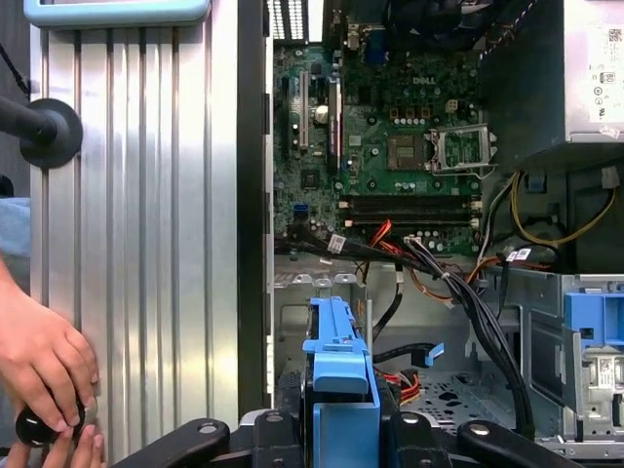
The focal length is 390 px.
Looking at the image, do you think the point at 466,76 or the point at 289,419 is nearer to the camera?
the point at 289,419

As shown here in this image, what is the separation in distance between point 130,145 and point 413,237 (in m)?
0.35

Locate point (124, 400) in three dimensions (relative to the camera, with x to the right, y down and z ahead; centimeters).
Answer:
(-22.3, 19.5, 46.1)

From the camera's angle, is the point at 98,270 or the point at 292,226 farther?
the point at 98,270

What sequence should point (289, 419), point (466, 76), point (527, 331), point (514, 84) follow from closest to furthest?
point (289, 419) < point (527, 331) < point (514, 84) < point (466, 76)

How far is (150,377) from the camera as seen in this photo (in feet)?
1.51

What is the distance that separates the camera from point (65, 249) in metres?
0.46

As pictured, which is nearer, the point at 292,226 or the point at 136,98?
the point at 292,226

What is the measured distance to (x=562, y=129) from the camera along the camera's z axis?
1.017 ft

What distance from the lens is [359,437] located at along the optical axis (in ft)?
0.38

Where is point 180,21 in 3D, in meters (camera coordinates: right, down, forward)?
(-0.151, -0.253, 0.448)

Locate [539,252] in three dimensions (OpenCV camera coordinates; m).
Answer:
(0.251, 0.015, 0.419)

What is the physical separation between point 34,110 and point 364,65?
0.39 m

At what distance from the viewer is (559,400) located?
301 mm

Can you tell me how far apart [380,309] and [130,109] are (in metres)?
0.38

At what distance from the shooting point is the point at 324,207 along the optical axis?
1.458ft

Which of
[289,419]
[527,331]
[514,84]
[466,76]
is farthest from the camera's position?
[466,76]

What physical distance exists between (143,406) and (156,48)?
433mm

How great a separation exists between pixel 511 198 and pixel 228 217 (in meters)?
0.32

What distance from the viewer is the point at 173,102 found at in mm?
463

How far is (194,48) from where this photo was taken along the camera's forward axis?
1.519 feet

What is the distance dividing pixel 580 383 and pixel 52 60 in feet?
2.07

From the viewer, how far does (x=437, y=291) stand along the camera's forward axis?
17.99 inches
